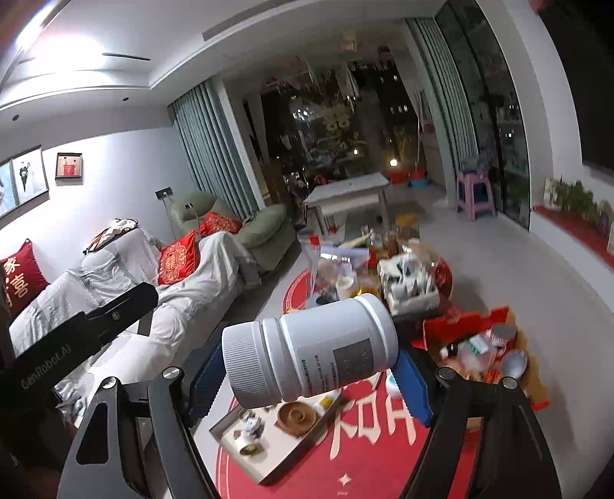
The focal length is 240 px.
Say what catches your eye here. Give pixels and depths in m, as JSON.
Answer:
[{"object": "wooden round dish", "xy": [296, 417], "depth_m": 0.433}, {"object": "white table", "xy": [349, 192], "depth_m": 1.906}, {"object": "green armchair", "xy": [249, 227], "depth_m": 2.140}, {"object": "white screw-lid jar", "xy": [311, 351], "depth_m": 0.083}, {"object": "white tray", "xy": [276, 457], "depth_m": 0.381}, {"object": "pink stool", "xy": [474, 192], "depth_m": 1.851}]

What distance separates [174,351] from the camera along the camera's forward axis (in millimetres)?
996

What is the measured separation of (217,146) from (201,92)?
773 millimetres

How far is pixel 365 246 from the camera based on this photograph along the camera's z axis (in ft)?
3.46

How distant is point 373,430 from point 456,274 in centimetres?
132.7

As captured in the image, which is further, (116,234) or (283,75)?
(283,75)

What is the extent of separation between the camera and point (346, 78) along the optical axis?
2614 mm

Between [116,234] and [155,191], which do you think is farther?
[155,191]

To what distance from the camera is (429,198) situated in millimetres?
2809

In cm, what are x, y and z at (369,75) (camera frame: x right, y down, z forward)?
(95.5, -297.6, 281.2)

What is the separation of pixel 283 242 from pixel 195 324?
4.244 ft

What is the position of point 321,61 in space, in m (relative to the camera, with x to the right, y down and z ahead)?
(0.163, -2.814, 2.430)

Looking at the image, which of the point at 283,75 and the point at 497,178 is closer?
the point at 497,178

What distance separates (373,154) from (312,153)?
1.03 meters

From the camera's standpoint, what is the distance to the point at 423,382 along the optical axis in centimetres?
6.7

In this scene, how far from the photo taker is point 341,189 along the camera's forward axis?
207.7 cm

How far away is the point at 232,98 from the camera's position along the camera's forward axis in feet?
7.57

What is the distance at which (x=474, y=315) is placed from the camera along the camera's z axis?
1.504ft
